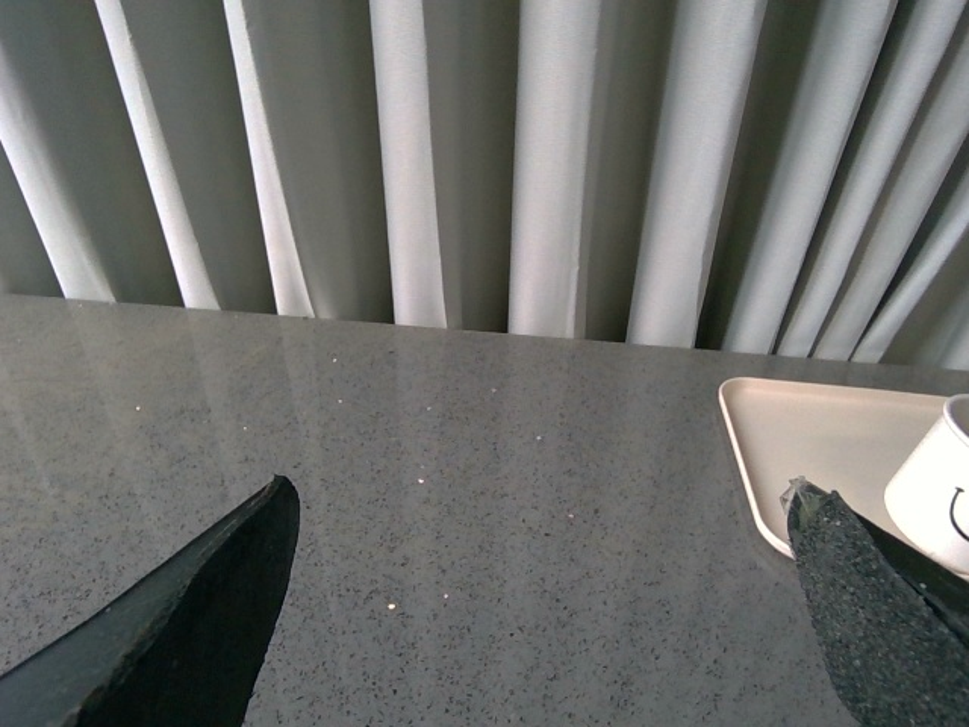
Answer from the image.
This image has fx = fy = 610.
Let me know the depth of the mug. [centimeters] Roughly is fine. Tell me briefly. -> 39 centimetres.
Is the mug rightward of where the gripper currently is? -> yes
